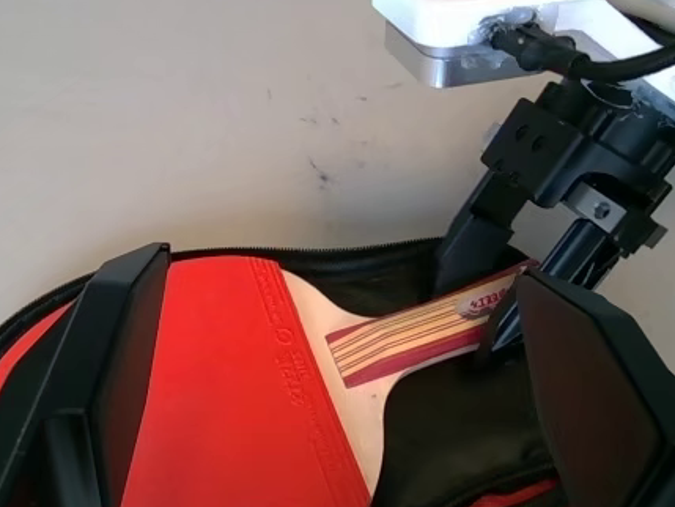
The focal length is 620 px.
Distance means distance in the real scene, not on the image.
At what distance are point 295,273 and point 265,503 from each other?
0.104 m

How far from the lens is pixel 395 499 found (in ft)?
0.774

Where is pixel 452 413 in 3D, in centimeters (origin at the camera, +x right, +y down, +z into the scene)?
(4.6, 6.5, 25.5)

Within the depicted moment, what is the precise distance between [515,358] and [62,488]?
216 mm

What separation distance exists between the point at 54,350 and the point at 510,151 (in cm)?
19.9

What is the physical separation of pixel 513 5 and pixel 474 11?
1.3 cm

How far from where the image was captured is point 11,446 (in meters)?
0.070

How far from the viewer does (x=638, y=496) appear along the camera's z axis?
86 mm

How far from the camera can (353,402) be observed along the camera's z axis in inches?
10.05

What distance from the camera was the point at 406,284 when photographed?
11.47 inches

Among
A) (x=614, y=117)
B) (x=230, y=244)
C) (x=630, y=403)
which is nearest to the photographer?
(x=630, y=403)

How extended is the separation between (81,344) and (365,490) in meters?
0.172

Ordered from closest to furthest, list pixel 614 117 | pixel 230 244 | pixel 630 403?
pixel 630 403 → pixel 614 117 → pixel 230 244

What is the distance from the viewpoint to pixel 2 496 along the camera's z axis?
64 millimetres

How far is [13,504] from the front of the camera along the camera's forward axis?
0.066 m

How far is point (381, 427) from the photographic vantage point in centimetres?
25.2

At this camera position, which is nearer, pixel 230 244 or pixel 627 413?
pixel 627 413

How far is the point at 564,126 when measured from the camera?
0.226 meters

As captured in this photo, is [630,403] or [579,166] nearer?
[630,403]

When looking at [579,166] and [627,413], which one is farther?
[579,166]

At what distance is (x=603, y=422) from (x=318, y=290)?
0.651 feet

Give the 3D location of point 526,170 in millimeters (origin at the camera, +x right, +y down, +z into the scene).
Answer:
(70, -31, 235)

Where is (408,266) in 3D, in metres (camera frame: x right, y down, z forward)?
(0.033, 0.006, 0.295)
